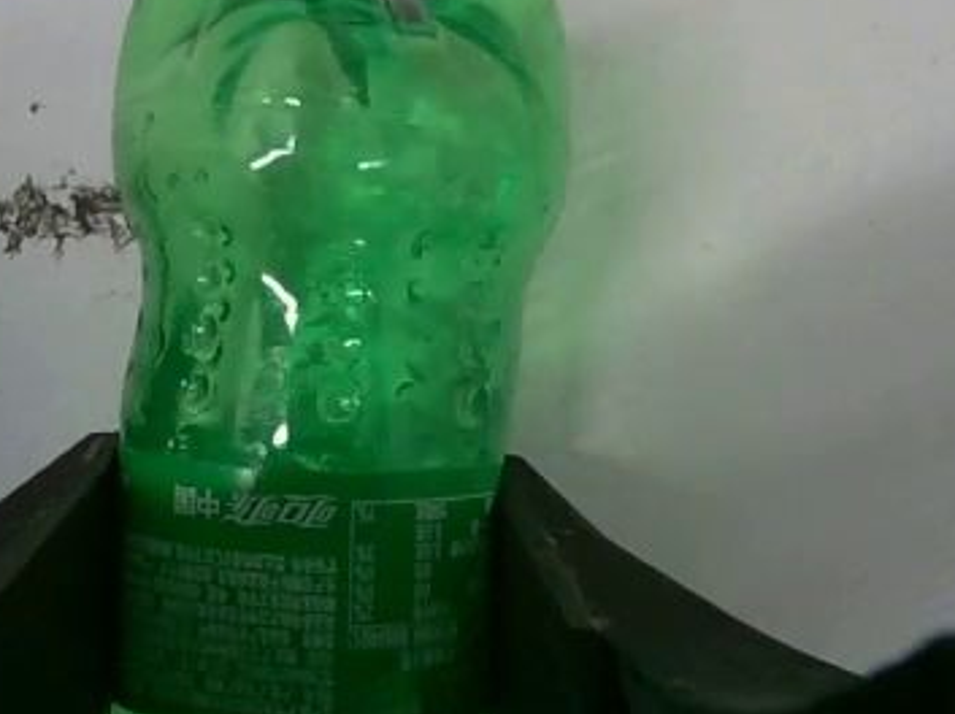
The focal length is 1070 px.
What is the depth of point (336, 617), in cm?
11.6
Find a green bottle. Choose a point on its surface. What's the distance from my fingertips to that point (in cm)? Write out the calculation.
Where the fingertips would meet: pixel (305, 475), depth ≈ 14.9 cm
Green bottle: pixel (339, 144), depth ≈ 11.5 cm
Ahead = object depth − fingertip depth = 11.5 − 14.9 = -3.4 cm
Right of the fingertips ≈ 0.5 cm
Down from the fingertips ≈ -3.9 cm
Distance = √(ahead² + right² + down²) = √((-3.4)² + 0.5² + (-3.9)²) = 5.2 cm
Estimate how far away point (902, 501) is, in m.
0.153
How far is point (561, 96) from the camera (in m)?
0.136
